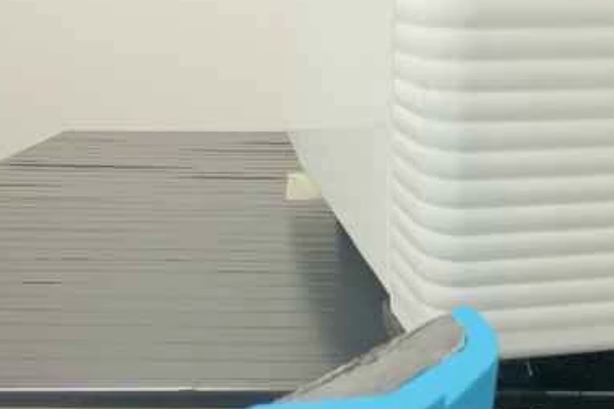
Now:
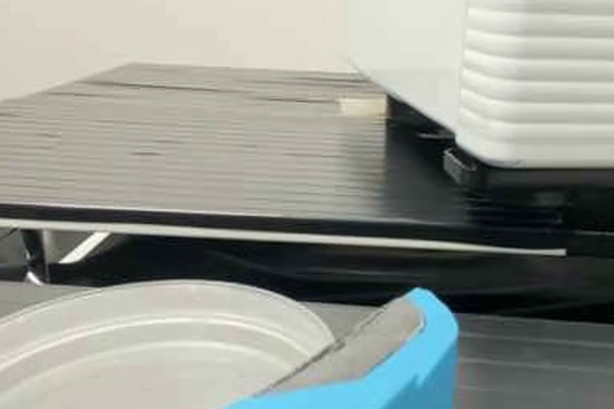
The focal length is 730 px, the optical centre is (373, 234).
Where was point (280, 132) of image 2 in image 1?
[215, 232]
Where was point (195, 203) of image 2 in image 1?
[90, 372]
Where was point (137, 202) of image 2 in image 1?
[19, 375]
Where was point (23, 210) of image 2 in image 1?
out of view
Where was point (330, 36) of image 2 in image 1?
[283, 91]
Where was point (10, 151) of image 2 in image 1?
out of view
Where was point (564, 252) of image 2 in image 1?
out of view
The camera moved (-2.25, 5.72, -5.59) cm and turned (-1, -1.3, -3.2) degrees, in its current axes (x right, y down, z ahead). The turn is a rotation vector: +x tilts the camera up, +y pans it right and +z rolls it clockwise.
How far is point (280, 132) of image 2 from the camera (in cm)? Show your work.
Match in image 1: (215, 232)
Lens distortion: small
Corrected for the turn = (215, 232) rotated by (1, 1.3, 3.2) degrees = (233, 211)
Parallax in y = 211 - 132 = 79 px
Pixels from centre = 211 - 234 = -23 px
Depth = (focal length × move down - pixels from centre × move ahead) / parallax = (730 × 5.72 - (-23) × (-5.59)) / 79 = (4175.6 - 128.57) / 79 = 4047.03 / 79 = 51.2 cm
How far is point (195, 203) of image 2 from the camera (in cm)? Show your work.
Match in image 1: (90, 372)
Lens distortion: small
Corrected for the turn = (90, 372) rotated by (1, 1.3, 3.2) degrees = (103, 342)
Parallax in y = 342 - 203 = 139 px
Pixels from centre = 342 - 234 = 108 px
Depth = (focal length × move down - pixels from centre × move ahead) / parallax = (730 × 5.72 - 108 × (-5.59)) / 139 = (4175.6 - (-603.72)) / 139 = 4779.32 / 139 = 34.4 cm
